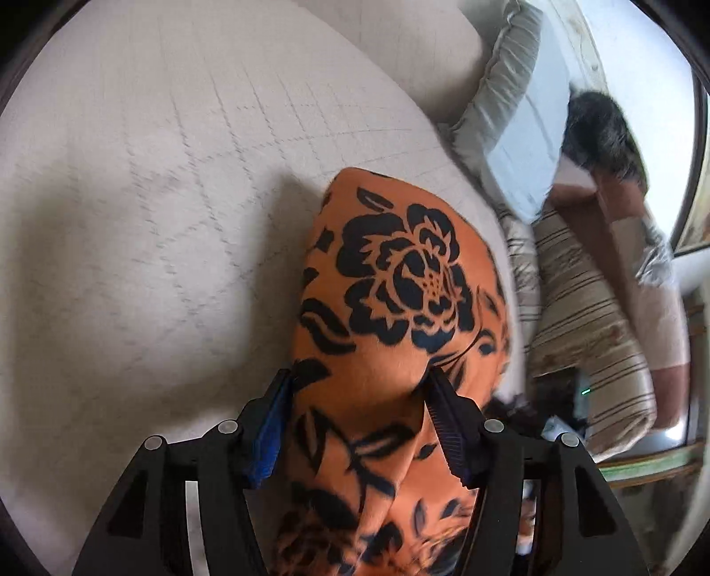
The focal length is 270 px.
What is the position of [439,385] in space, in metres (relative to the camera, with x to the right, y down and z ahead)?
(0.031, 0.032, 0.099)

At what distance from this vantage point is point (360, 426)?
0.321ft

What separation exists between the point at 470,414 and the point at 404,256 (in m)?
0.070

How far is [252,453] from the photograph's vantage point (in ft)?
0.214

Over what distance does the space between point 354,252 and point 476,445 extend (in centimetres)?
8.6

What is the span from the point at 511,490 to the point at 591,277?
2.686ft

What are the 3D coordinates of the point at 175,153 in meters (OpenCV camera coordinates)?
(-0.103, -0.083, 0.111)

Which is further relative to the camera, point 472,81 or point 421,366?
point 472,81

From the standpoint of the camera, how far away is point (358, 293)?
0.108 m

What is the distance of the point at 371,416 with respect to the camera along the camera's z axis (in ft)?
0.326

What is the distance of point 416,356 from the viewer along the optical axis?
0.351 feet

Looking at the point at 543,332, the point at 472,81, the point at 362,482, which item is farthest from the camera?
the point at 543,332

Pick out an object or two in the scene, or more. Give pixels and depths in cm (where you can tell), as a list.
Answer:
- striped cushion (590, 337): 49.5 cm
- quilted beige cushion (155, 213)
- grey pillow (510, 115): 36.7 cm

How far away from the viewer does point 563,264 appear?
2.079 feet

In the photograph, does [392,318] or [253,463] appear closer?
[253,463]

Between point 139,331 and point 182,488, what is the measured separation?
2.75 inches

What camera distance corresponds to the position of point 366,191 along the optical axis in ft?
0.417

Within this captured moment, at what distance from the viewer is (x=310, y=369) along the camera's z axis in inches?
4.08
